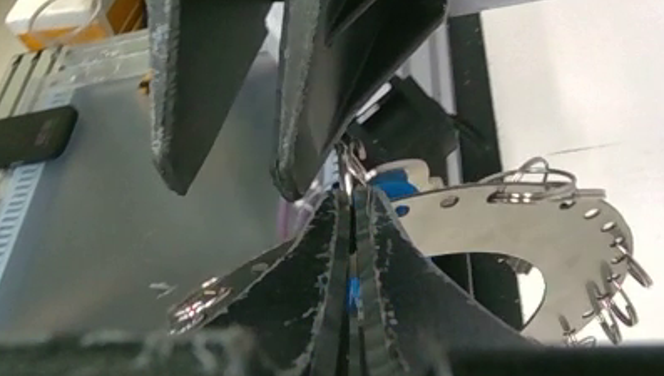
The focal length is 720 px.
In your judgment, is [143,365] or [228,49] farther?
[228,49]

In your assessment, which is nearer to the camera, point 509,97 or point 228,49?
point 228,49

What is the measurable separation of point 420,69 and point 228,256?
27.5 cm

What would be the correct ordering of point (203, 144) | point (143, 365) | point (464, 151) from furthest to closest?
point (464, 151), point (203, 144), point (143, 365)

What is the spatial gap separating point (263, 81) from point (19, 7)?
2.450ft

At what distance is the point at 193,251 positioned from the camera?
69.5 cm

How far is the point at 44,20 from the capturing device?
1263 millimetres

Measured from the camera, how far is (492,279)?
590 mm

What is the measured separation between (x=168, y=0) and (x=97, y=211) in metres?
0.64

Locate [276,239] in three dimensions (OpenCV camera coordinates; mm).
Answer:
(-50, 46, 674)

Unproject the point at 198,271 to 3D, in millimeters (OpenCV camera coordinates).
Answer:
(-123, 75, 681)

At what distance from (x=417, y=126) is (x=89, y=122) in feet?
1.55

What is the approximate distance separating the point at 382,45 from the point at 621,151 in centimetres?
48.8

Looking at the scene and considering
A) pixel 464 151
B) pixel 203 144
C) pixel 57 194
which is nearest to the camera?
pixel 203 144

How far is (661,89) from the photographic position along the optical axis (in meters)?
0.64

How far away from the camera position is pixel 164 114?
174 mm

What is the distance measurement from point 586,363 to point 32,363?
25mm

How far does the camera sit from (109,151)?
0.82m

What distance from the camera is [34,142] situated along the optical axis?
2.778ft

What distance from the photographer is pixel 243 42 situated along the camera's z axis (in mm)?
201

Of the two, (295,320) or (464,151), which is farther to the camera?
(464,151)

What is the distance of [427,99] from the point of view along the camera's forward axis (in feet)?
1.76

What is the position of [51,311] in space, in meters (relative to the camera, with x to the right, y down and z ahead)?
(-0.266, 0.115, 0.708)
